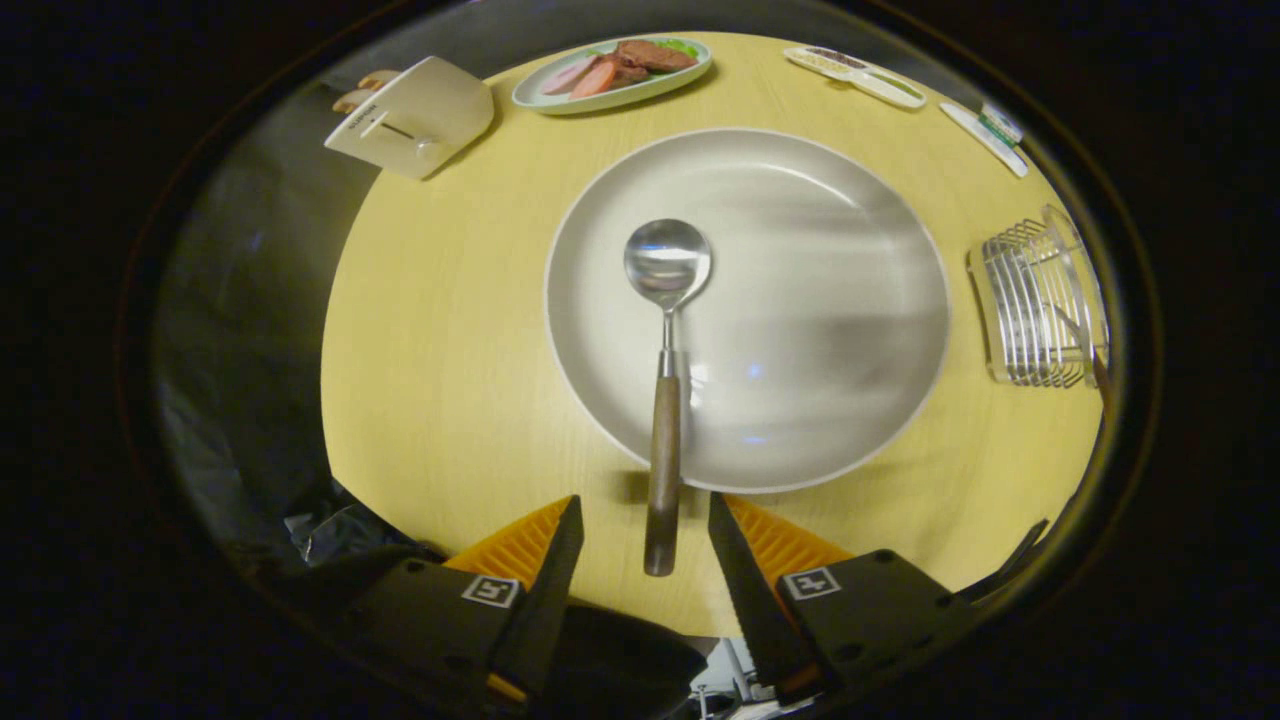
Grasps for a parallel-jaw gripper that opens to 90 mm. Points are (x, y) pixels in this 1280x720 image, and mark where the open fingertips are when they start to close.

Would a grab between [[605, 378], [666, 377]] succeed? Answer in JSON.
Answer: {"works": false, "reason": "finger_hits_object"}

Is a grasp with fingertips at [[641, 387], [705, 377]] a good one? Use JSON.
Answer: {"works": true}

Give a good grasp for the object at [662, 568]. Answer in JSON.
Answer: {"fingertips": [[643, 377], [708, 378]]}

